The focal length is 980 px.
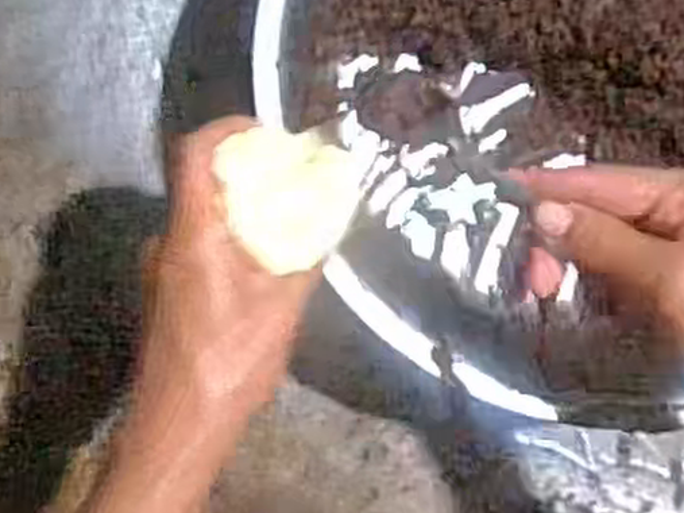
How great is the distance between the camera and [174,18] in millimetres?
621

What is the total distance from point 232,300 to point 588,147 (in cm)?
30.4

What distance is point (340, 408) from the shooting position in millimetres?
635

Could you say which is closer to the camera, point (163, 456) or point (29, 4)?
point (163, 456)

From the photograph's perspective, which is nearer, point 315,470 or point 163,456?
point 163,456

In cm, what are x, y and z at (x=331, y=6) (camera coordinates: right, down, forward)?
(-0.7, -15.4, 60.4)

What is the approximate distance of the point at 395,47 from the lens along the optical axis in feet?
2.040

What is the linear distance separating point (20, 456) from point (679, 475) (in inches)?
15.83

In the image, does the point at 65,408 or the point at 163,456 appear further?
the point at 65,408

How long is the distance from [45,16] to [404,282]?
0.282 metres

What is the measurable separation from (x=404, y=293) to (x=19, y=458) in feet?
0.868

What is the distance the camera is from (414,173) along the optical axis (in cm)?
63.8

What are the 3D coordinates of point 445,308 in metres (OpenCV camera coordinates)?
(0.059, 0.030, 0.626)

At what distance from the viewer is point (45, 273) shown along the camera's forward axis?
616mm

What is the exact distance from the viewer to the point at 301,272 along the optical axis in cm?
44.7

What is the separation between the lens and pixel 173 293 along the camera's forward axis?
0.420 metres

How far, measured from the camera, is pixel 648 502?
0.654 metres

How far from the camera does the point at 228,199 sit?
0.427m

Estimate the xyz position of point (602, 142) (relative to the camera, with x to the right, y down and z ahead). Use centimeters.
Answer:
(15.4, -7.1, 63.9)

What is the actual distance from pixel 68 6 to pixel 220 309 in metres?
0.286

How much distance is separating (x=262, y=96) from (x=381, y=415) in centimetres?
23.2
